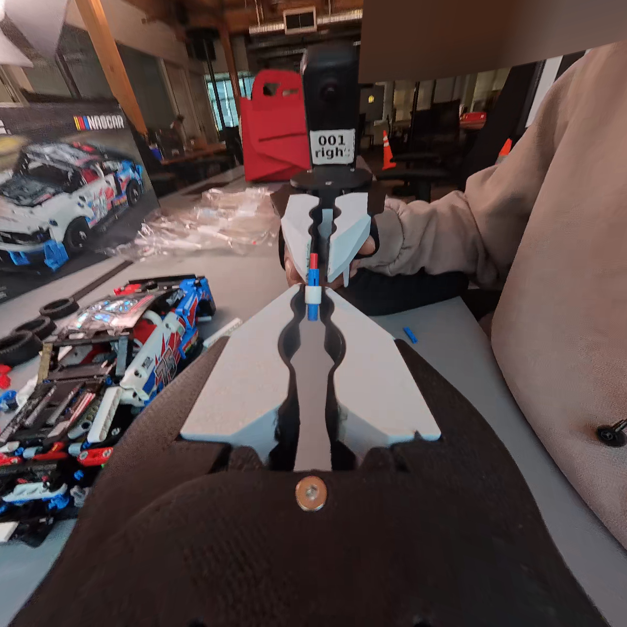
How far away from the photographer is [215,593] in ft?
0.128

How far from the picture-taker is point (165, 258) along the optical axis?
0.537 metres

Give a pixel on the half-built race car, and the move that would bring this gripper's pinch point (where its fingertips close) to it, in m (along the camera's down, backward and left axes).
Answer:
[112, 366], offset (0.058, -0.065, 0.167)

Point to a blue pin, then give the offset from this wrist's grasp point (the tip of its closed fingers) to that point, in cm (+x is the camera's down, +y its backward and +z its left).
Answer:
[313,310], offset (1.3, 2.1, 0.0)

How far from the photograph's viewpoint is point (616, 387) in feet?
0.529

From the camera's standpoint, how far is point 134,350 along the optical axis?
0.785 ft

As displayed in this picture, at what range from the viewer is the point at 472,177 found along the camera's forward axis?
36.1 centimetres

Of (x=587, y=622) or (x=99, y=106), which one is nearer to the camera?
(x=587, y=622)

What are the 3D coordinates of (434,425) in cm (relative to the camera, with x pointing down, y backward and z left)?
(2.8, -6.7, -3.1)

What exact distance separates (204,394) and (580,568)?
21.2 cm

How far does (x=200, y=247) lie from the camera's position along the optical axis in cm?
53.6

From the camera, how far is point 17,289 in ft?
1.479

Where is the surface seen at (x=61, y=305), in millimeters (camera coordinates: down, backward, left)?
(-12, -400, 383)

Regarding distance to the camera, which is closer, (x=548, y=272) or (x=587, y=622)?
(x=587, y=622)

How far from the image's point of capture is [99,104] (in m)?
0.506

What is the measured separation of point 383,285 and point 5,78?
5.152m

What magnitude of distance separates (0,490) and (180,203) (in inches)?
32.57

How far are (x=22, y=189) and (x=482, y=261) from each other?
724 mm

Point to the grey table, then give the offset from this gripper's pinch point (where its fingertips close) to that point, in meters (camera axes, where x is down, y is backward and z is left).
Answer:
(441, 339), offset (0.043, -0.133, -0.139)
